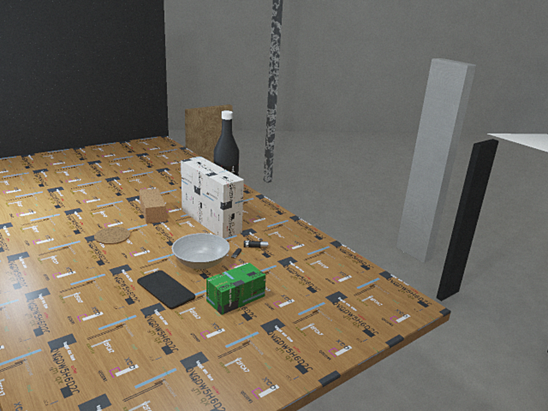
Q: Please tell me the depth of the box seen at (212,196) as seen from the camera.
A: 1.32 m
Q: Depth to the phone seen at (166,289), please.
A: 1.09 m
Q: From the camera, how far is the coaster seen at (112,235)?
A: 1.31 m
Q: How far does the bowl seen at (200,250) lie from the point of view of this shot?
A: 1.26 m
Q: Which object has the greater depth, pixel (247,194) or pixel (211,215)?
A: pixel (247,194)
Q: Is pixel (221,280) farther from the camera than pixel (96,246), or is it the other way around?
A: pixel (96,246)
